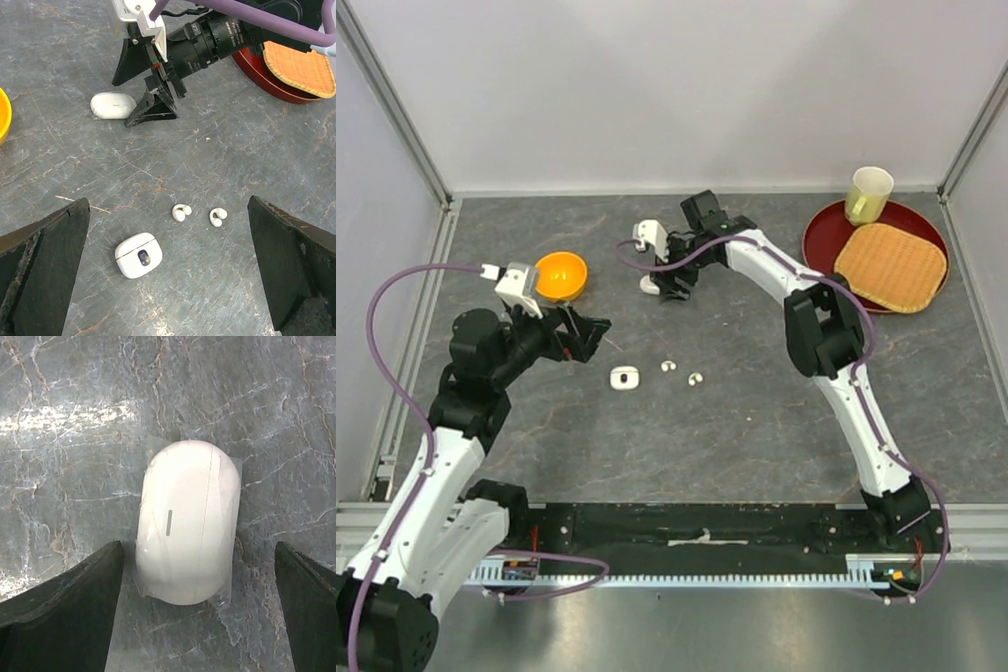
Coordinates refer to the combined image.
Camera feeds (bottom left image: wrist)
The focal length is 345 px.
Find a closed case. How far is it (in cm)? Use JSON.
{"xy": [188, 523], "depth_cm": 13.2}
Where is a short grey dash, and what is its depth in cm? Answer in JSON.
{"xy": [169, 520], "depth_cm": 13.2}
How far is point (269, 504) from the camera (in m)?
0.159
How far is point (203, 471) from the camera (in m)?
0.133
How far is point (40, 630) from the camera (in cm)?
7.6
